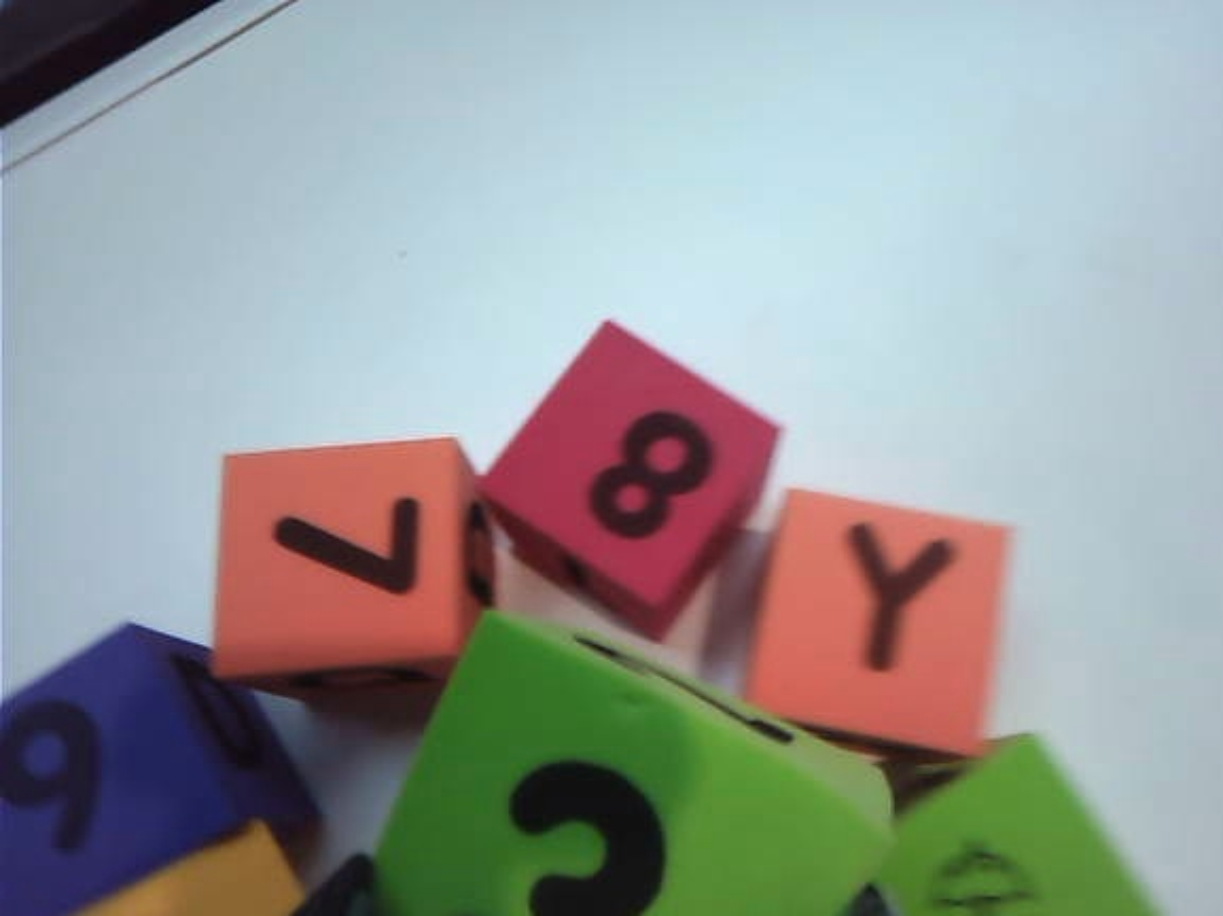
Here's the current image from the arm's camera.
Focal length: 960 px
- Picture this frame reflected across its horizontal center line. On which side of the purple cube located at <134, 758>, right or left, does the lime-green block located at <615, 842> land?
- Right.
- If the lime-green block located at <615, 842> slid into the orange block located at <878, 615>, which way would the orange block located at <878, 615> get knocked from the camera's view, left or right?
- Right.
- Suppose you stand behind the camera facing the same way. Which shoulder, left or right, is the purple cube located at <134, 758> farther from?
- Right.
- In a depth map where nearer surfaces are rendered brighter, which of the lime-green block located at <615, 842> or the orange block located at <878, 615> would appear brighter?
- The lime-green block.
